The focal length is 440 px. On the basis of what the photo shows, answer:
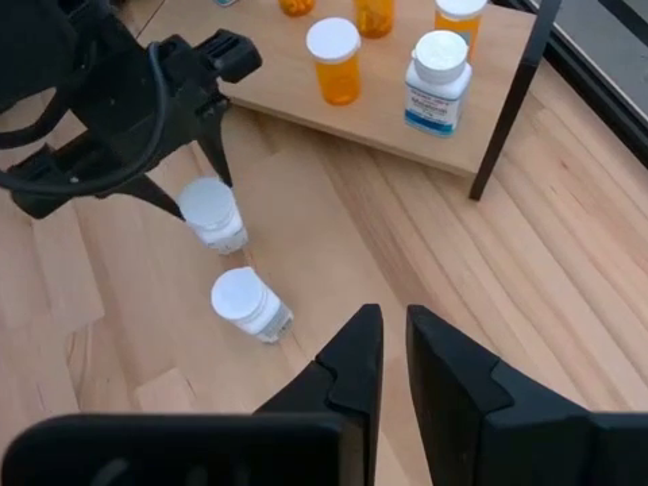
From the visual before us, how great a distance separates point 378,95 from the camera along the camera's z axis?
16.65 inches

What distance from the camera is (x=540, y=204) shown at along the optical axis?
405mm

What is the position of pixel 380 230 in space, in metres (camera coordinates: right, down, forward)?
(0.055, -0.012, 0.420)

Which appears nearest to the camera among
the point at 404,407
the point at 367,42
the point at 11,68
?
the point at 11,68

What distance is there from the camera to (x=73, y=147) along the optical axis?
287mm

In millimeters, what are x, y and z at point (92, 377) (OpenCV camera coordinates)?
(-209, 122, 411)

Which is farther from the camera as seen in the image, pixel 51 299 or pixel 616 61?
pixel 616 61

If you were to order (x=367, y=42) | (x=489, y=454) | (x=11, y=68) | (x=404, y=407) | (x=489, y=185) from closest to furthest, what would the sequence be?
1. (x=489, y=454)
2. (x=11, y=68)
3. (x=404, y=407)
4. (x=489, y=185)
5. (x=367, y=42)

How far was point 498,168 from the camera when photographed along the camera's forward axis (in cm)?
42.6

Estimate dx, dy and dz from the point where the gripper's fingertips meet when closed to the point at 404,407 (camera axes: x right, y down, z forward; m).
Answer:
(0.049, 0.118, 0.253)

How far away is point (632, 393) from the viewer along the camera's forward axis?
1.106ft

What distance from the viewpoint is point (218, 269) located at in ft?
1.41

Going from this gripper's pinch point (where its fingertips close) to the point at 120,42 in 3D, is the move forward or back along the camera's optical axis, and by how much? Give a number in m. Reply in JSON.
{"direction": "forward", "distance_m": 0.144}

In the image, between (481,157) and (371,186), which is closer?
(481,157)

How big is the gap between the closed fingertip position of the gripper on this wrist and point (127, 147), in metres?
0.21

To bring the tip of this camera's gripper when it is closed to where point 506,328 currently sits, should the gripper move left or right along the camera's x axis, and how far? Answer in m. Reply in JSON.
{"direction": "right", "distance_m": 0.141}

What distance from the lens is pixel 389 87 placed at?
0.42m

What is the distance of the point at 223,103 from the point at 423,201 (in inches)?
8.31

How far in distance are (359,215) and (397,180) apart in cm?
5.3

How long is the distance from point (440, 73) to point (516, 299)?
203 millimetres

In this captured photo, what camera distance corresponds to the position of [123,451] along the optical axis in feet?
0.12

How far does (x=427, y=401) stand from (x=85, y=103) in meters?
0.25

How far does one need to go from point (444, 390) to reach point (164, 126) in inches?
8.62

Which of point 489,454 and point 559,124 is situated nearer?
point 489,454

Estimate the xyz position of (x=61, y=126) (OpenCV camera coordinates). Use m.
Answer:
(-0.301, -0.134, 0.524)

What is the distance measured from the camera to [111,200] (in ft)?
1.57

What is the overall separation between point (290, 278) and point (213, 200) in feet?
0.35
